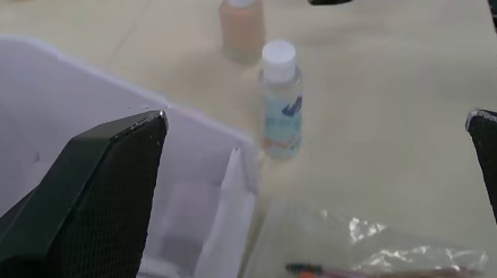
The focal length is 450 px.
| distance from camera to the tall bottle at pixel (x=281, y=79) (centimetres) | 30.2 |
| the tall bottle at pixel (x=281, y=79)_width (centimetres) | 2.7 |
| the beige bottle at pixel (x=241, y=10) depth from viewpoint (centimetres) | 40.0 |
